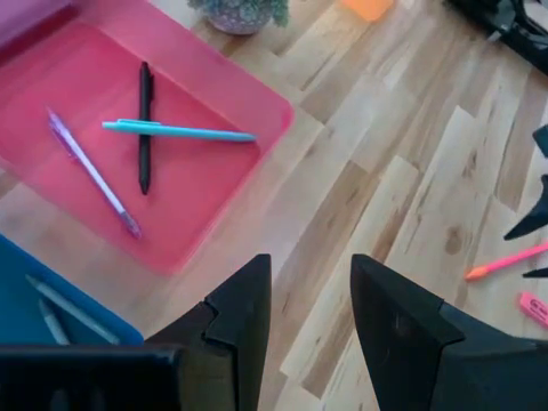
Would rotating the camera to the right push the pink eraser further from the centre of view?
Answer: no
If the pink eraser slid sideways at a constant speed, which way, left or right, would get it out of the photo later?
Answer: left
